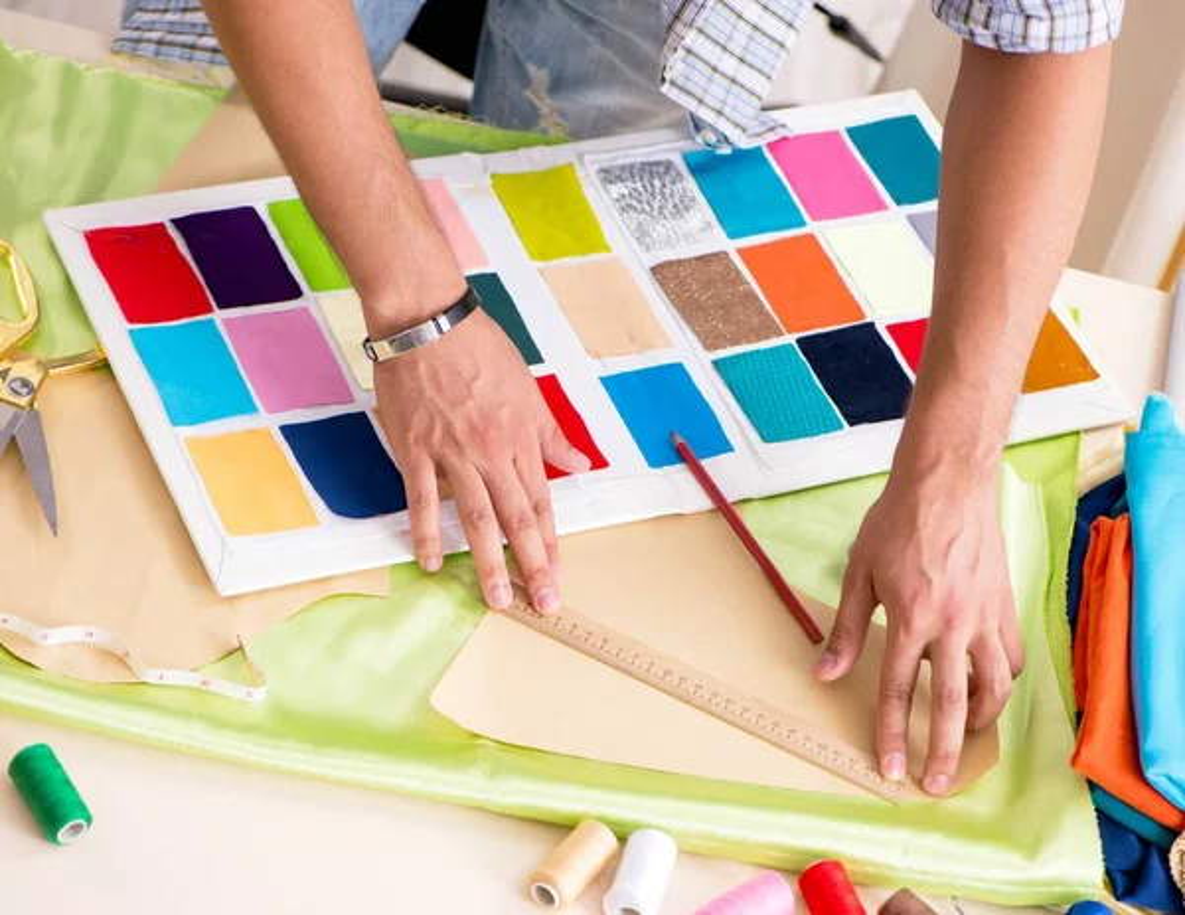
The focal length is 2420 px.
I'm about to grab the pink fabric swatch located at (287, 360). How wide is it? 0.06 m
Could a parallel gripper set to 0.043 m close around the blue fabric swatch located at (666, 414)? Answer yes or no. No
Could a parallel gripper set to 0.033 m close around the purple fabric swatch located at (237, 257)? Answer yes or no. No
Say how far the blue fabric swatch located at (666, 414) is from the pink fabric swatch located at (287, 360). 0.24 m
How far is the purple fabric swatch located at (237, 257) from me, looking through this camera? 1.58 m
